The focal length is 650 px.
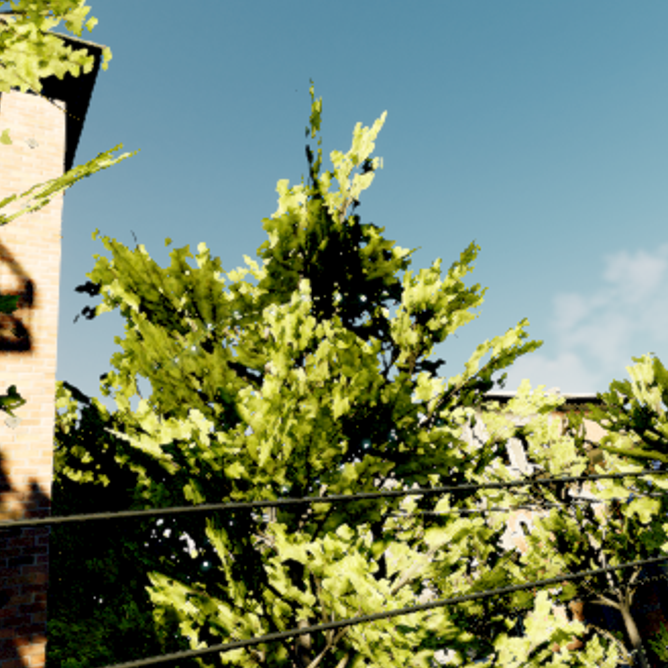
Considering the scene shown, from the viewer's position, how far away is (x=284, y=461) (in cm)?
673

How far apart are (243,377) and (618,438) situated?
45.2 ft

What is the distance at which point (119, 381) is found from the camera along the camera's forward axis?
30.4ft

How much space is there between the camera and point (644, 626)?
2154 cm

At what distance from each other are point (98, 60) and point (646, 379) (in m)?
13.8

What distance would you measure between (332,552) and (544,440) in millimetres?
15467

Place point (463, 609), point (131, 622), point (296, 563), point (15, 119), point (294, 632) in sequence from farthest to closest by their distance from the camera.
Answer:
point (463, 609) → point (131, 622) → point (15, 119) → point (296, 563) → point (294, 632)

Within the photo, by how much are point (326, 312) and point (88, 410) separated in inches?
133

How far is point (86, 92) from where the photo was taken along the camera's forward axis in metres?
11.1

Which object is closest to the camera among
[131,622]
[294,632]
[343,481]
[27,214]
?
[294,632]

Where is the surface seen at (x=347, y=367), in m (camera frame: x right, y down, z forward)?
(0.19, 0.37, 7.55)

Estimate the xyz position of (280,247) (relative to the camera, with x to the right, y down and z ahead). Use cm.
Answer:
(-63, -110, 818)

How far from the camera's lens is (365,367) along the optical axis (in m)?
7.77

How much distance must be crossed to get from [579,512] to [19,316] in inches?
638

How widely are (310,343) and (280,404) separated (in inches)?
59.3

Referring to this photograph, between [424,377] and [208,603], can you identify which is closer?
[208,603]

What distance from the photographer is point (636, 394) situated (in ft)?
50.6

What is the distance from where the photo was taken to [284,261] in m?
8.32

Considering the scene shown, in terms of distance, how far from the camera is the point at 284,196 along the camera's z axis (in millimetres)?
8401

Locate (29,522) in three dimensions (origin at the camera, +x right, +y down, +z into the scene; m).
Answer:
(-1.13, 0.70, 2.63)

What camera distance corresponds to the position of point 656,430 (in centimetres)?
1600

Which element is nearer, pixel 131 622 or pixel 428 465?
pixel 428 465

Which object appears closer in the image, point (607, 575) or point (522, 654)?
point (522, 654)
